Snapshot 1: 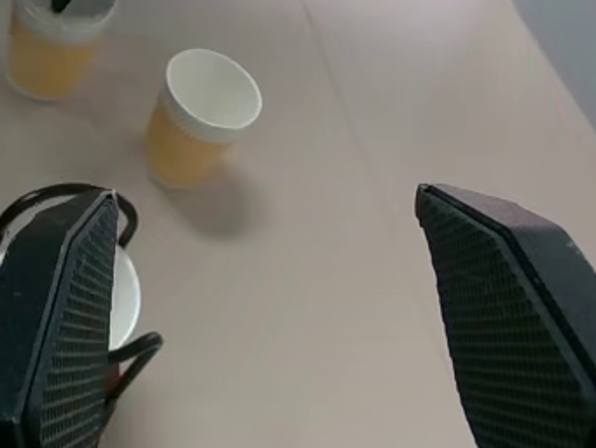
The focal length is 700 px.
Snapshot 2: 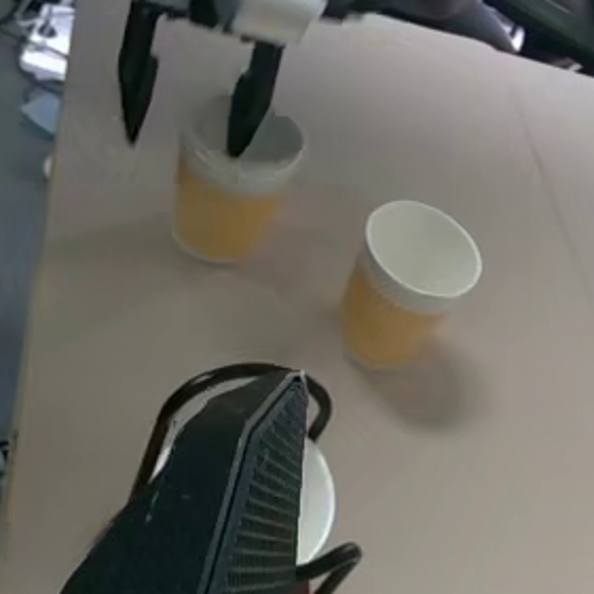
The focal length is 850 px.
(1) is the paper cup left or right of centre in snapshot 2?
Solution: right
